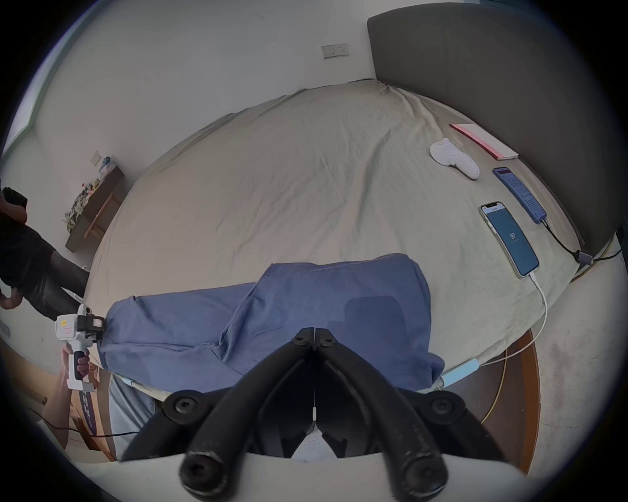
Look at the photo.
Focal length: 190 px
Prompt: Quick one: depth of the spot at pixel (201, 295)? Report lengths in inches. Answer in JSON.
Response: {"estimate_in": 10.5}

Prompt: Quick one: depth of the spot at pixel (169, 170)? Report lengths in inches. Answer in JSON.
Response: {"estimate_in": 27.8}

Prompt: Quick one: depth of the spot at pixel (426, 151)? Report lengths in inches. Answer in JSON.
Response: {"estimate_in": 13.6}

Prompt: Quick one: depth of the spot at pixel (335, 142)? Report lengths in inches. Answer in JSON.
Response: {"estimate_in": 16.8}

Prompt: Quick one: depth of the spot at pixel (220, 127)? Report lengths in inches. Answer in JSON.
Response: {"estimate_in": 33.9}

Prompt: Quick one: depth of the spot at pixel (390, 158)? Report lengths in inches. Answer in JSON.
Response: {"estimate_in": 13.8}

